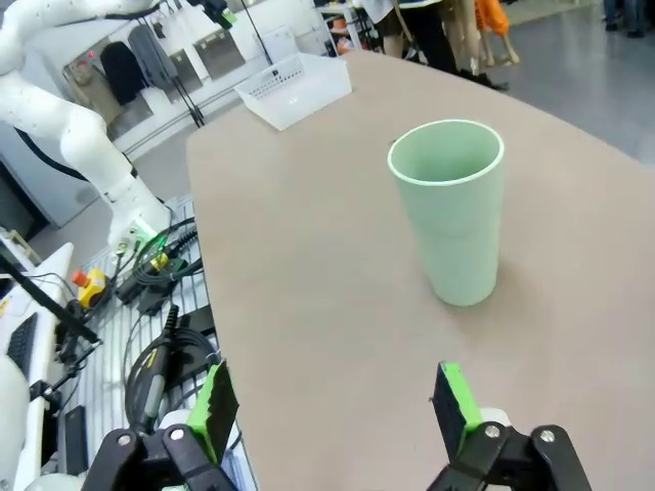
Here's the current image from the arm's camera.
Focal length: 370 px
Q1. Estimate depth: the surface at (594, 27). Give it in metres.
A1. 2.60 m

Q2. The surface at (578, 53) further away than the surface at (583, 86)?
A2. Yes

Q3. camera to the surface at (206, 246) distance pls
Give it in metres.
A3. 0.56 m

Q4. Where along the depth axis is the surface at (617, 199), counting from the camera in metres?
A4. 0.35 m

